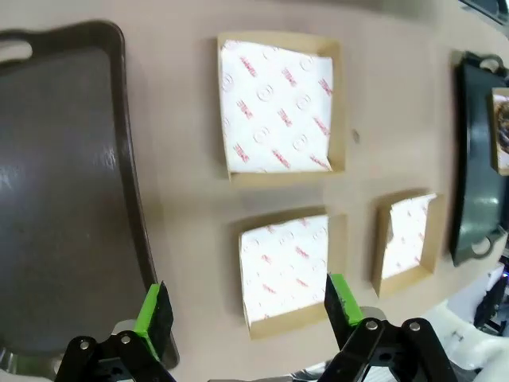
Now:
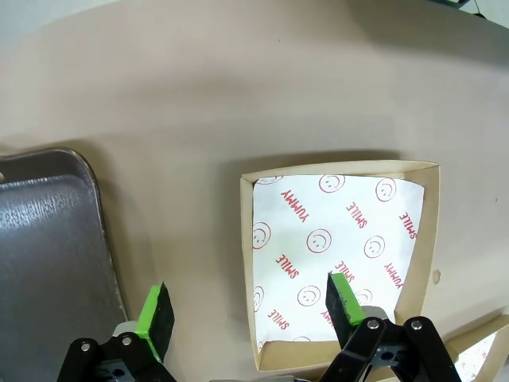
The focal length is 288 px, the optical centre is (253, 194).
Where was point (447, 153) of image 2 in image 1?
[350, 49]
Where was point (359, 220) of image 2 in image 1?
[292, 82]
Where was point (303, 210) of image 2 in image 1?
[254, 71]
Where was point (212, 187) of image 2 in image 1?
[195, 54]
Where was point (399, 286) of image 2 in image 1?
[327, 135]
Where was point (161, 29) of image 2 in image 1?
out of view
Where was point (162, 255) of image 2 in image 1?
[157, 101]
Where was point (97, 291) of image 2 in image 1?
[100, 135]
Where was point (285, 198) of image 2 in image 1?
[243, 62]
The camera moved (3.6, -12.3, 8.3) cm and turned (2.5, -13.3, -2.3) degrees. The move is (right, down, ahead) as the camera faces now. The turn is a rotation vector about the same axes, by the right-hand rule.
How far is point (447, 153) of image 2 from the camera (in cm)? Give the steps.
Match in image 1: (350, 49)
Lens distortion: too large to triangulate
Depth by eye: about 19.2 cm
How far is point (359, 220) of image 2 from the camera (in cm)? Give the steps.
Match in image 1: (292, 82)
Lens distortion: too large to triangulate
Depth by eye: about 19.2 cm
